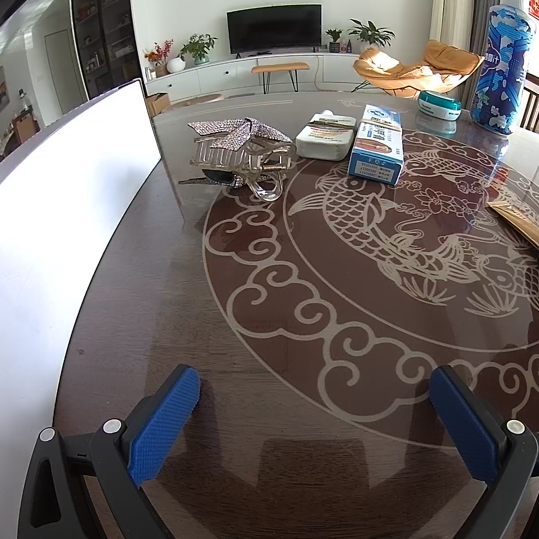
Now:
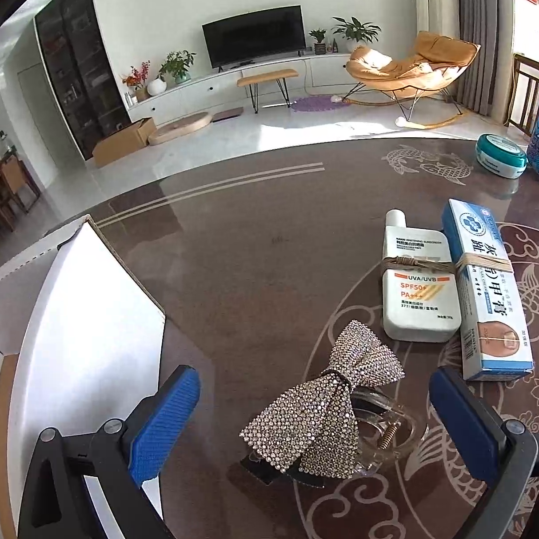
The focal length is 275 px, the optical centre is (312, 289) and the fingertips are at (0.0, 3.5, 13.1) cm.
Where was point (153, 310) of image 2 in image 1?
[155, 147]
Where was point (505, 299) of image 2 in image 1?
[386, 136]
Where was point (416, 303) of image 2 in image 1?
[319, 136]
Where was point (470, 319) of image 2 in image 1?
[355, 141]
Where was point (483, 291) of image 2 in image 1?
[368, 130]
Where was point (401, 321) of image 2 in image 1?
[304, 138]
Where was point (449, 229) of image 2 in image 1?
[360, 116]
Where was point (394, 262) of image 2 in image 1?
[312, 123]
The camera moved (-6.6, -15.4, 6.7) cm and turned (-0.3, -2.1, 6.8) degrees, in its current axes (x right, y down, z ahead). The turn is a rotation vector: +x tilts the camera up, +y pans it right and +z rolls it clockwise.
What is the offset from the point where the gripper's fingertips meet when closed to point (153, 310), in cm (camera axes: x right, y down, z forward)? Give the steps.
Match in image 1: (155, 147)
Lens distortion: too large to triangulate
Depth ≈ 17.9 cm
Right of the camera ≈ -11.7 cm
Down from the camera ≈ 1.6 cm
From the fingertips = (right, down, depth) - fingertips = (-11.7, 1.6, 17.9) - (0.0, 3.5, 13.1) = (-11.7, -1.9, 4.8) cm
Would closing now pinch that exact spot? no
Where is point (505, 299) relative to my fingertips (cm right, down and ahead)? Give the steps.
Match in image 1: (386, 136)
Lens distortion: too large to triangulate
Depth ≈ 14.5 cm
Right of the camera ≈ 12.4 cm
Down from the camera ≈ 0.6 cm
From the fingertips = (right, down, depth) - fingertips = (12.4, 0.6, 14.5) - (0.0, 3.5, 13.1) = (12.4, -2.9, 1.4) cm
Would closing now pinch that exact spot? no
